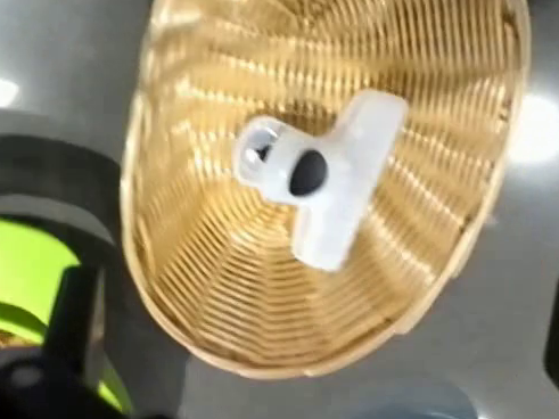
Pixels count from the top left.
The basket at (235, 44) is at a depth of three hundred seventy-one millimetres.
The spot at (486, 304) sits four hundred sixty-one millimetres from the camera.
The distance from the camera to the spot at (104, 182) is three hundred ninety millimetres.
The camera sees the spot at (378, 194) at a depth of four hundred seventeen millimetres.
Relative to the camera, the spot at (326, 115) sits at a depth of three hundred ninety-four millimetres.
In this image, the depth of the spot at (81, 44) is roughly three hundred sixty-two millimetres.
